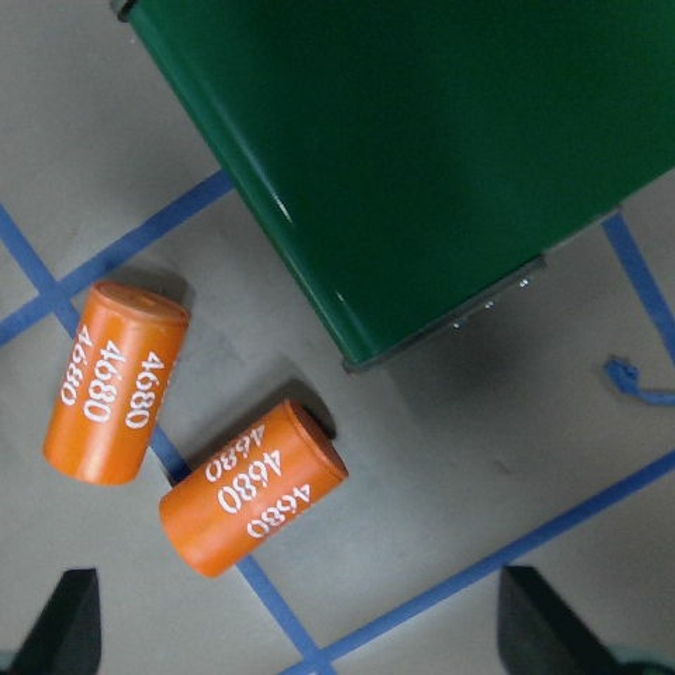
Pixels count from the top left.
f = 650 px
Q: Before grasping the orange cylinder at pixel (x=130, y=336), what lateral and vertical alignment move is needed?
A: Left: 2.5 inches, up: 1.9 inches.
Q: Along the approach vector, what's the offset from the TCP to the orange cylinder at pixel (x=130, y=336)?
A: Approx. 4.4 inches.
